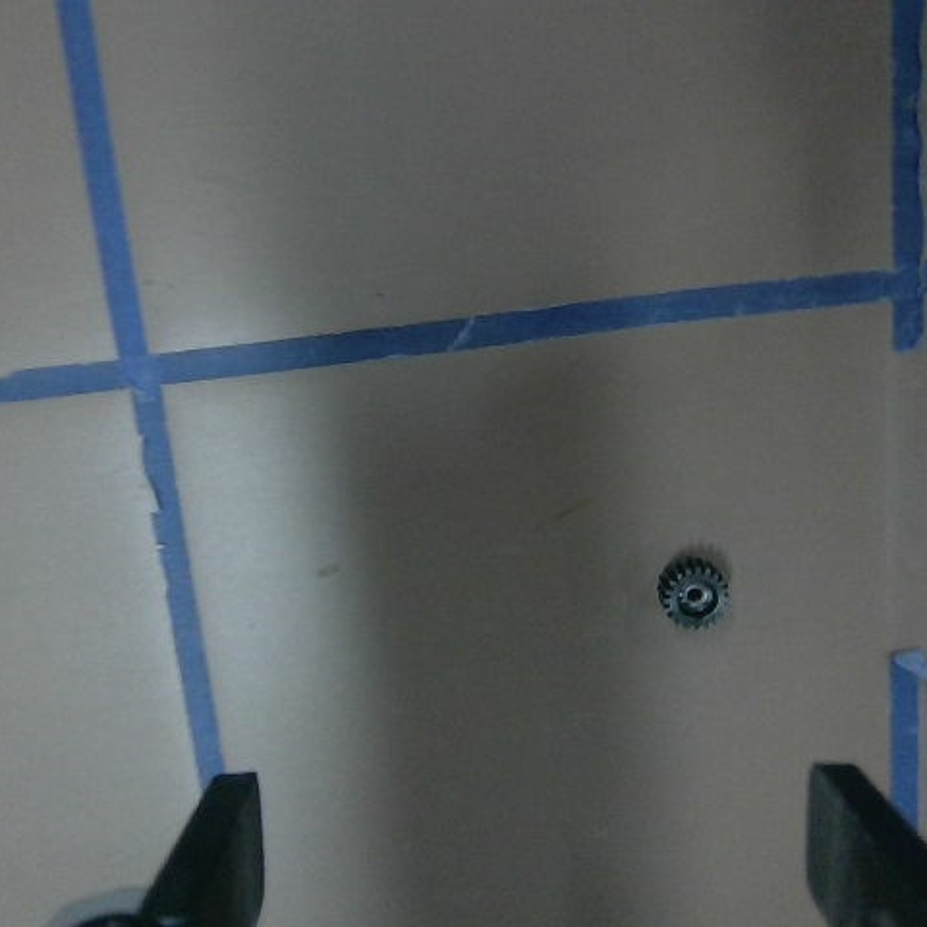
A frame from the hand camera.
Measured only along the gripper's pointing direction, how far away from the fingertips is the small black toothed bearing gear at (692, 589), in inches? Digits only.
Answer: 5.6
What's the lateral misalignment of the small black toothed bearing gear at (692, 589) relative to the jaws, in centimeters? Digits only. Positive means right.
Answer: 6.5
